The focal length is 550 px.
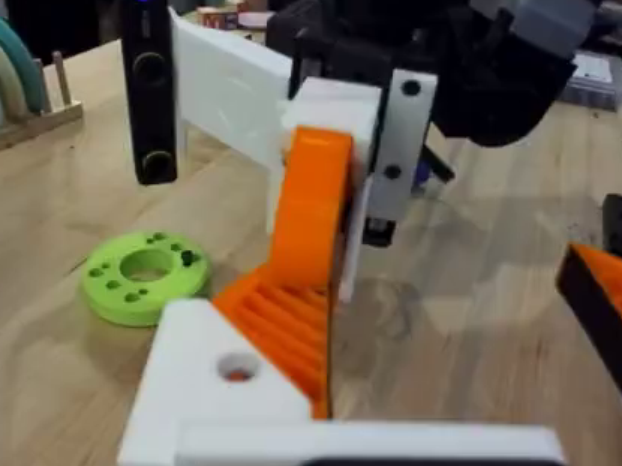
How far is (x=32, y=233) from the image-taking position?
443 mm

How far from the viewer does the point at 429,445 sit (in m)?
0.101

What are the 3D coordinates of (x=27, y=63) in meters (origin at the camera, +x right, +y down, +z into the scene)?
(-0.276, -0.165, 0.532)

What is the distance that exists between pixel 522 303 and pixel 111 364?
0.305 metres

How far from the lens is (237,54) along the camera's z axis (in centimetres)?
27.3

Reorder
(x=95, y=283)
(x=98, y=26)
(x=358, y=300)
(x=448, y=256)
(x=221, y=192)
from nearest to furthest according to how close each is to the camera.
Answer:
1. (x=95, y=283)
2. (x=358, y=300)
3. (x=448, y=256)
4. (x=221, y=192)
5. (x=98, y=26)

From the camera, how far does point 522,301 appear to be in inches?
16.93

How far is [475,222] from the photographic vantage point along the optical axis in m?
0.515

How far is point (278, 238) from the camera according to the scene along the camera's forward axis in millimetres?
163

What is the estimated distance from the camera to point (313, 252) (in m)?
0.162

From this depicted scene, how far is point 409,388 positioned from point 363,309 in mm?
74

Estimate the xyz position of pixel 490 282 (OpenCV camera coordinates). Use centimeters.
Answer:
(14.7, 4.0, 44.5)

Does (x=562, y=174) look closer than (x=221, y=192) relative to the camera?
No

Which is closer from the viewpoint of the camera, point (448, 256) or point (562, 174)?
point (448, 256)

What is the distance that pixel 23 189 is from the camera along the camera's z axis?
19.31 inches

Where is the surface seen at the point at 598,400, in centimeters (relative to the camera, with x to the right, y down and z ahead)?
(18.9, 11.0, 35.9)

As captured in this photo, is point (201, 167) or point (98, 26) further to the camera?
point (98, 26)

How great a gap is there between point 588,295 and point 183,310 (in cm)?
13.1

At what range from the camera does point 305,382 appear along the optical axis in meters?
0.140

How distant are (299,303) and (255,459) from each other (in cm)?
5.6

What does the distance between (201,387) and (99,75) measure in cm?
67.3

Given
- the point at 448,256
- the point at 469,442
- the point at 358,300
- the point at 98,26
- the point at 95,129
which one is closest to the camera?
the point at 469,442

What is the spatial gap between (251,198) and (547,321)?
0.274 meters
